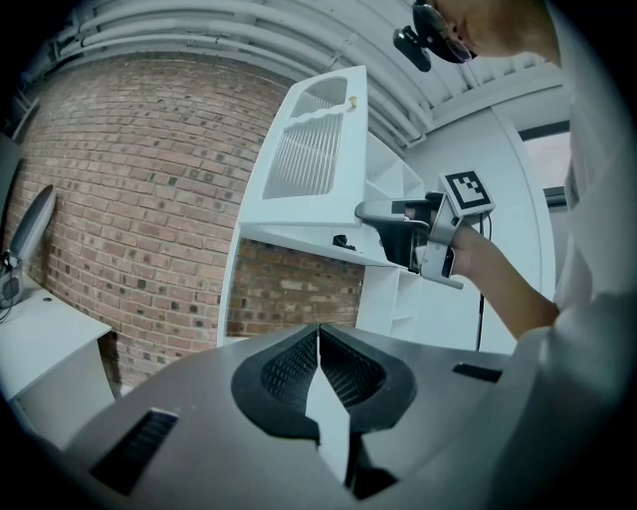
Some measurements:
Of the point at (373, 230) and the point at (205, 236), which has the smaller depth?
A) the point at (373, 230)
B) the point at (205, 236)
B

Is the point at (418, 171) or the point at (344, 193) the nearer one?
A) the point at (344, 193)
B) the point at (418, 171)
A

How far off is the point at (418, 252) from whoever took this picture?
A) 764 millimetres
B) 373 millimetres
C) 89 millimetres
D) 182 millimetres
D

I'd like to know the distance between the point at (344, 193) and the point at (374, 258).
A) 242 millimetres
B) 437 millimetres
B

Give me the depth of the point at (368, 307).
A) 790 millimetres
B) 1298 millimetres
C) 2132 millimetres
A

